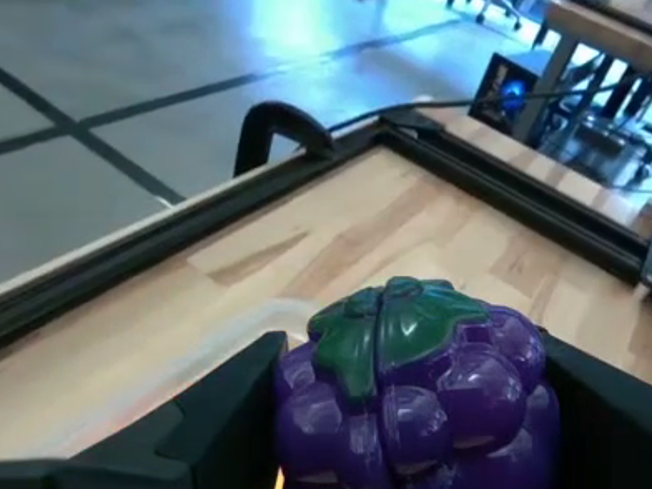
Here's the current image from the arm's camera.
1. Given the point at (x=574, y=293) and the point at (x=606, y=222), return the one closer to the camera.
The point at (x=574, y=293)
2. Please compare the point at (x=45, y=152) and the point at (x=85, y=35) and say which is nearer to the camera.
The point at (x=45, y=152)
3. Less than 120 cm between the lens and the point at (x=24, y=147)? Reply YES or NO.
NO
